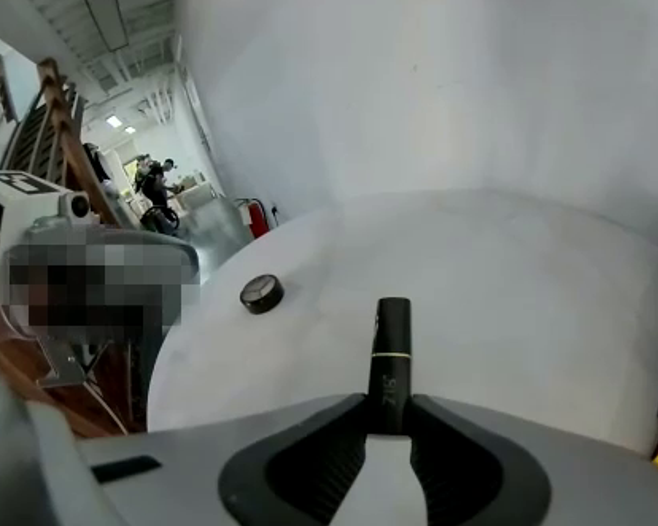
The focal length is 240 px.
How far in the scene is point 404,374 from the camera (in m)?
0.105

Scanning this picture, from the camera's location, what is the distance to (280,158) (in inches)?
44.65

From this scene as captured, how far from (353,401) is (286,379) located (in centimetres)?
12.1

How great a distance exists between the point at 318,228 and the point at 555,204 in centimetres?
40.0

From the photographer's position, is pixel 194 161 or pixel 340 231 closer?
pixel 340 231

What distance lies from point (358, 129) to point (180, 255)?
1.954 feet

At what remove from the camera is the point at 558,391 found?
104 millimetres

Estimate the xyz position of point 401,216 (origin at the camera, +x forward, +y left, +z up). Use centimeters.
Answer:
(35.8, -11.0, 7.4)

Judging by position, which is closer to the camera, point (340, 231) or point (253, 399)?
point (253, 399)

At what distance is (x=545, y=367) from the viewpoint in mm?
121

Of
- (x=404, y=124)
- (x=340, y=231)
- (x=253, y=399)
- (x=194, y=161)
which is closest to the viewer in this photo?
(x=253, y=399)

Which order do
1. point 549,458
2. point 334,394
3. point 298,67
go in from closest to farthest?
point 549,458 → point 334,394 → point 298,67

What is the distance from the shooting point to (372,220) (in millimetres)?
375

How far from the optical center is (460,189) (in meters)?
0.428

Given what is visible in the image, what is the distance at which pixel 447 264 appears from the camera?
0.800 feet

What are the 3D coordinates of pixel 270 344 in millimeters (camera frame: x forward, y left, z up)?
(238, 60, -80)

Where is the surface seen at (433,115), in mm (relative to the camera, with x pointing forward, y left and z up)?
(398, -189, 296)

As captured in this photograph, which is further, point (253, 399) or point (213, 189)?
point (213, 189)

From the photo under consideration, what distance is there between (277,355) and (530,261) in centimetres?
28.8

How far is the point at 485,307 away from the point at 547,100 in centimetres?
32.6

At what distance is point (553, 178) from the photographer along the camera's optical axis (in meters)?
0.258

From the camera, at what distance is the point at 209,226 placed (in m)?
2.997

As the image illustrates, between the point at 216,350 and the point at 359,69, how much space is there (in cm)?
62.8
